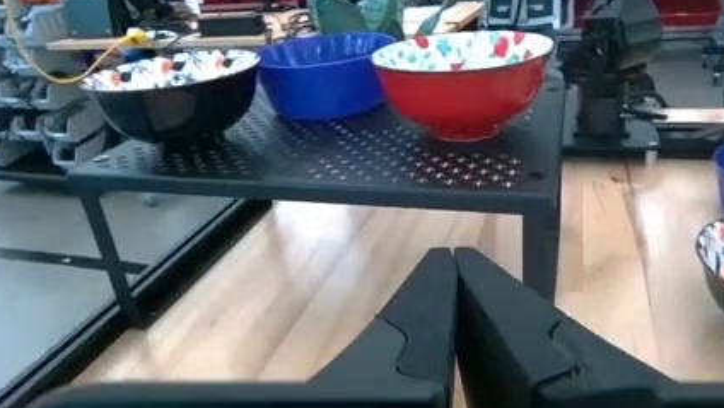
How far is the spot at pixel (502, 311) from where the picture was taken in centimetres? Round it.
Depth: 8 cm.
What is the distance between the spot at pixel (299, 123) and the spot at pixel (393, 125), measured point to point in centimetres? Round it.
Around 8 cm.
I'd like the distance from the camera to the spot at pixel (393, 125). Answer in centimetres. Round it.
The camera is 40 cm from the spot at pixel (393, 125).
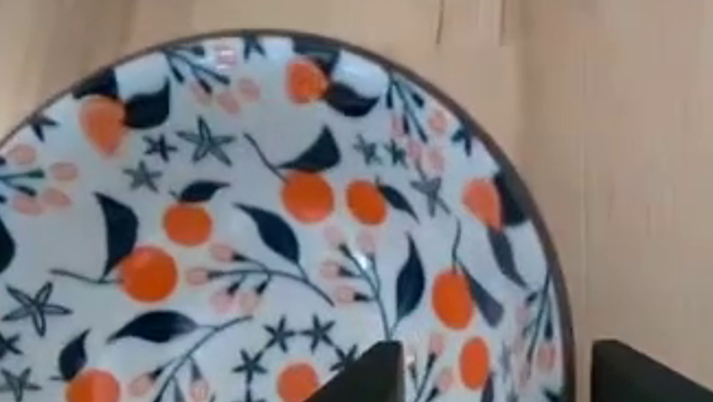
How far is the spot at pixel (259, 36) from where the picture was taken in centimetres? Round it.
Depth: 13 cm.
What is the distance between the spot at pixel (303, 137) and the spot at pixel (477, 332), measured point to point in centimetres? Round it.
Around 5 cm.
I'd like the distance from the camera to the spot at pixel (409, 60). Answer in centimetres. Round it.
The camera is 19 cm from the spot at pixel (409, 60).
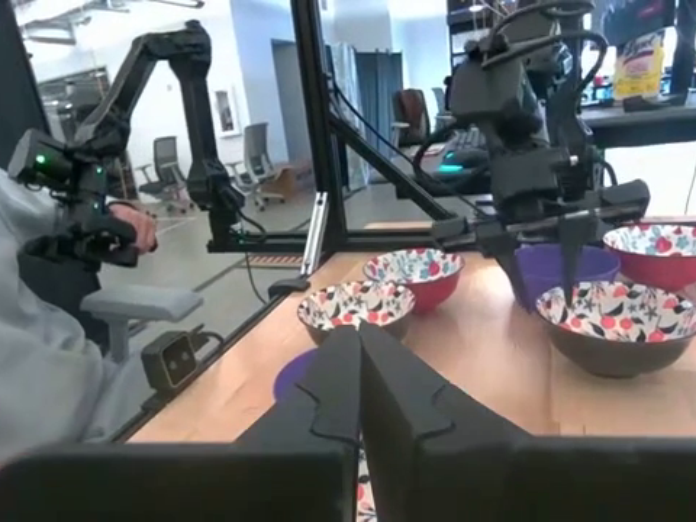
How far is the spot at pixel (695, 299) from where the picture was taken in centimetres? Round it.
Depth: 53 cm.
What is the distance between the spot at pixel (657, 389) and the spot at pixel (399, 371), measured point to point in centimetres? Round it.
Around 40 cm.
I'd like the distance from the camera to the spot at pixel (657, 389). Answer in centimetres. Round it.
The camera is 39 cm from the spot at pixel (657, 389).
